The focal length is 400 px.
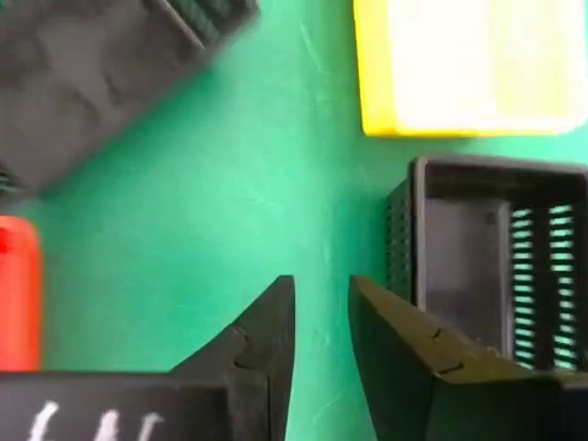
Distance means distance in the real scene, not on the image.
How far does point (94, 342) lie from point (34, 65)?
148 millimetres

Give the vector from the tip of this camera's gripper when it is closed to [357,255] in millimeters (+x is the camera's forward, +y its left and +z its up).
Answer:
(131, -30, -2)

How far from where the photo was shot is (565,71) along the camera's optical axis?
21.7 cm

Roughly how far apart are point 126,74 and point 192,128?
4.5cm

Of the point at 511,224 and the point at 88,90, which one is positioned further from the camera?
the point at 511,224

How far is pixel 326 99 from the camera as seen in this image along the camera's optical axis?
0.243 m

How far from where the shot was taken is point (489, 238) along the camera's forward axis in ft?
0.844

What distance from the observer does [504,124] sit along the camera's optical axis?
200mm

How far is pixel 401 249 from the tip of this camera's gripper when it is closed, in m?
0.109

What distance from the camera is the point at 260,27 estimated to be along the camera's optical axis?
9.29 inches

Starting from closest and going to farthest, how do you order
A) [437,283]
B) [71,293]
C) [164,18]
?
1. [71,293]
2. [164,18]
3. [437,283]

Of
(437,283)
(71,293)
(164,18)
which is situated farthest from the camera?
(437,283)

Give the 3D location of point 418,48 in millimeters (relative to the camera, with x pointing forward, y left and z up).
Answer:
(254, -79, 110)

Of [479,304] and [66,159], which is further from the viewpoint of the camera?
[479,304]

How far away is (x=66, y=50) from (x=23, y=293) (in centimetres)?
13.2

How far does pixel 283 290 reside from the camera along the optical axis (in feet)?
0.302

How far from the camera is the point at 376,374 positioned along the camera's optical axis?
0.083 meters

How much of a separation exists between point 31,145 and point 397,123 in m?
0.186

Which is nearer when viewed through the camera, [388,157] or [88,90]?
[88,90]

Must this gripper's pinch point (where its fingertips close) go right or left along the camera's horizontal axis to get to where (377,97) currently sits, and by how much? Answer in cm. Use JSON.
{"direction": "right", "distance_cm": 3.8}

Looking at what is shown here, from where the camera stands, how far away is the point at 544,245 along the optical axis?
234 mm

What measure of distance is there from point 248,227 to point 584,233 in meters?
0.181

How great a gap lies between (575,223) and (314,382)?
0.554 ft

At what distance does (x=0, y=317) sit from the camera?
190 mm

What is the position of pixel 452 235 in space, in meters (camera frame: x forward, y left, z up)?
(0.252, -0.100, -0.010)

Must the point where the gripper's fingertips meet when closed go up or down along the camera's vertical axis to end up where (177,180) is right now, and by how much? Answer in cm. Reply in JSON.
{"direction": "up", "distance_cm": 4.1}

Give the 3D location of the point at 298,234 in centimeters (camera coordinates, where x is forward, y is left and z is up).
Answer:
(23.3, -0.2, -0.8)
